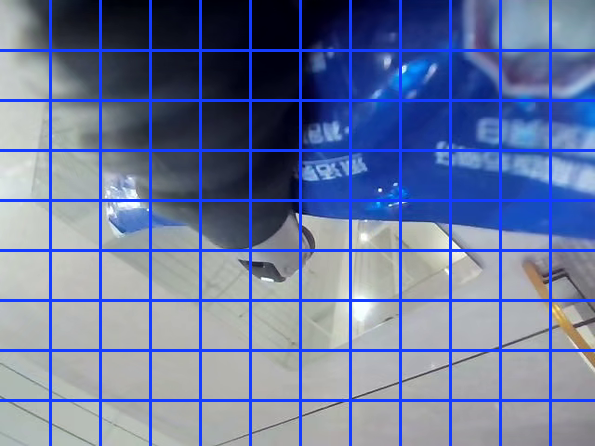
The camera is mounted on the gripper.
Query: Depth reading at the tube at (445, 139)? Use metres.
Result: 0.062
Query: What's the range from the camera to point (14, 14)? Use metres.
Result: 0.051
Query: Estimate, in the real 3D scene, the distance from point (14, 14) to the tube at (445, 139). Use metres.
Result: 0.090
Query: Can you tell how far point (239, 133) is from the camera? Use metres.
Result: 0.060
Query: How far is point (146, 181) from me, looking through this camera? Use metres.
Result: 0.072
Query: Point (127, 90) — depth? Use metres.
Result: 0.054
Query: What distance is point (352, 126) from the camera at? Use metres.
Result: 0.071
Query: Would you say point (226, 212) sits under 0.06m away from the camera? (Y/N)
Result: N
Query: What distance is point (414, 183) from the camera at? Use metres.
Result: 0.074
